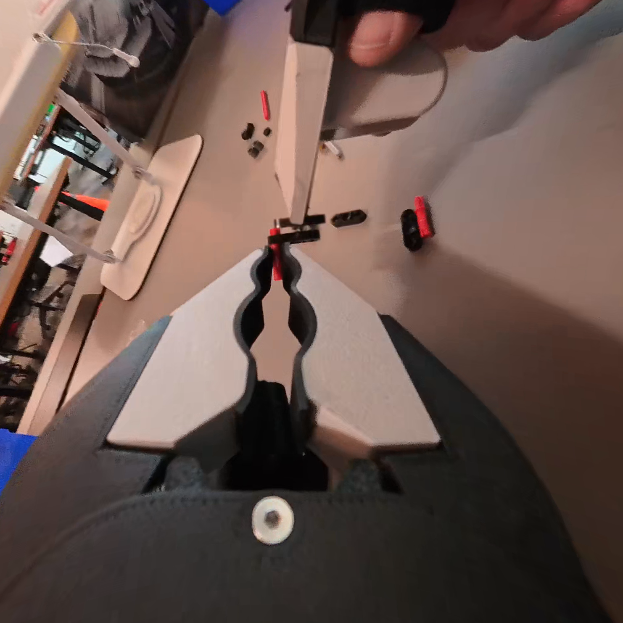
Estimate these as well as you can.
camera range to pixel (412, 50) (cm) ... 11.8
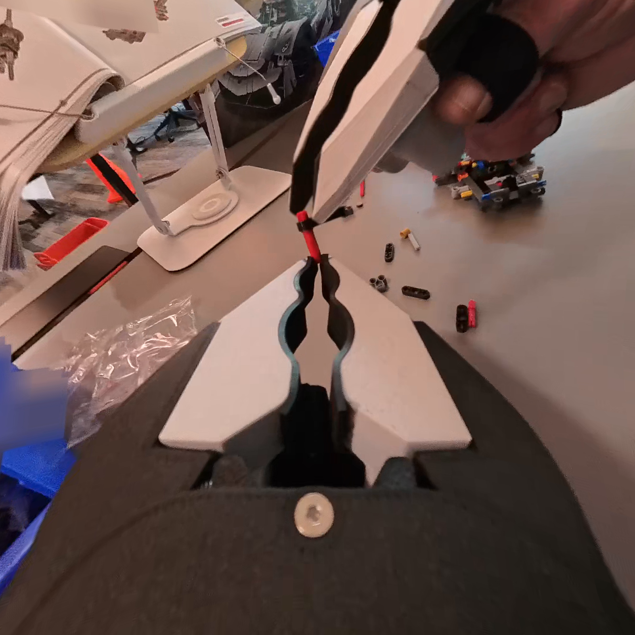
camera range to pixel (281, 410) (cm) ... 7.1
